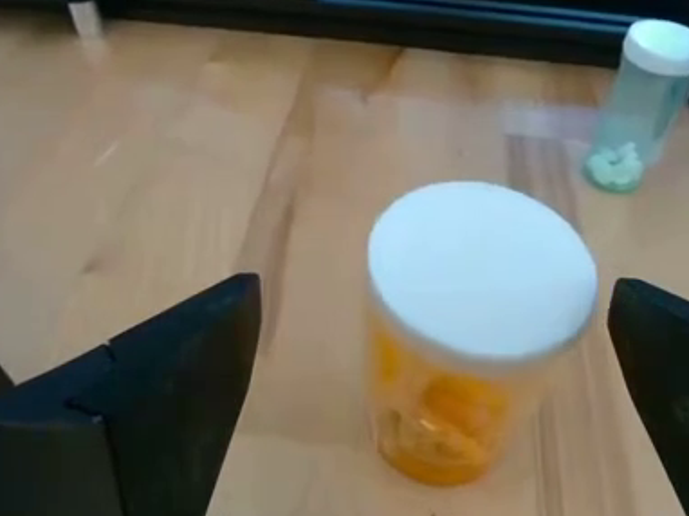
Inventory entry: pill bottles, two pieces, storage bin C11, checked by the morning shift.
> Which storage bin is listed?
Bin C11
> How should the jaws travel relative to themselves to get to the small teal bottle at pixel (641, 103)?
Right by 8.0 centimeters / up by 1.9 centimeters / forward by 10.9 centimeters
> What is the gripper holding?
Nothing yet
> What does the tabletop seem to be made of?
Wood
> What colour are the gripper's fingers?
The gripper's fingers are black.
